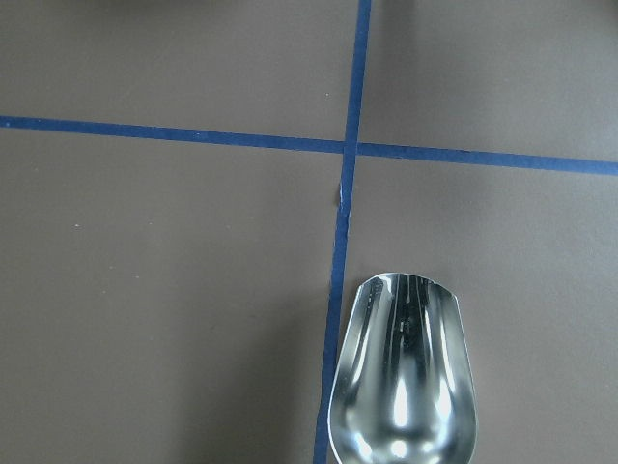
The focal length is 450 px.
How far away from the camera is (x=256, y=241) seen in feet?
1.158

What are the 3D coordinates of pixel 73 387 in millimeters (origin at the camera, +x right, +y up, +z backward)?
(-187, -124, -353)

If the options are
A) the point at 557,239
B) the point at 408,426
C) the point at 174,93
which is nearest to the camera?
the point at 408,426

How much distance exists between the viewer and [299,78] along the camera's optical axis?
0.362 m

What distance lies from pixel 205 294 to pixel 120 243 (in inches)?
3.22

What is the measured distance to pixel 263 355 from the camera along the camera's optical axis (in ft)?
1.131

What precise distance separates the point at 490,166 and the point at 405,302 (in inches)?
4.90

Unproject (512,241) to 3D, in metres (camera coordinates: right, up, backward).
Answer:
(0.153, -0.008, -0.339)

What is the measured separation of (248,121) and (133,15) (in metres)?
0.137

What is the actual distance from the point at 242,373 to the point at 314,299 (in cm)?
7.9

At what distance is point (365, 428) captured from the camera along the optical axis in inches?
12.31

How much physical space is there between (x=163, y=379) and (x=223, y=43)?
275mm

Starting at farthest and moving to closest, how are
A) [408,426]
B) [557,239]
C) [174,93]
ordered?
[174,93] > [557,239] > [408,426]

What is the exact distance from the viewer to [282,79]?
1.191 ft

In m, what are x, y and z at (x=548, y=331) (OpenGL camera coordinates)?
(0.178, -0.075, -0.332)

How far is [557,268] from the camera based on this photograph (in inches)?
13.20

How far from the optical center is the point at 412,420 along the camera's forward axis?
0.311 metres

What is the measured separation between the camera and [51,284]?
36.2cm

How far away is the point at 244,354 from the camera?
346 millimetres

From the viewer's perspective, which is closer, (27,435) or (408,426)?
(408,426)

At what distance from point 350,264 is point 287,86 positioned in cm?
15.2

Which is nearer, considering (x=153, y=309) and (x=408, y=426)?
(x=408, y=426)
